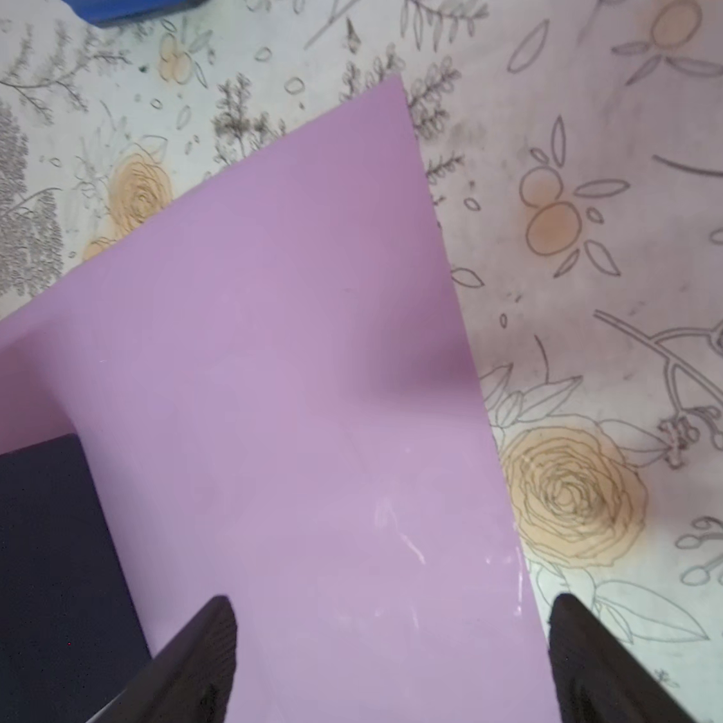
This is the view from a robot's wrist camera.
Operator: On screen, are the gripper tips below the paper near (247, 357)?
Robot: Yes
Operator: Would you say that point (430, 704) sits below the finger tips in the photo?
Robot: Yes
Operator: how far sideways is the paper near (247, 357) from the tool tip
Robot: Left by 5.2 centimetres
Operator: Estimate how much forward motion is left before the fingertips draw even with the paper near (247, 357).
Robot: Approximately 8.6 centimetres
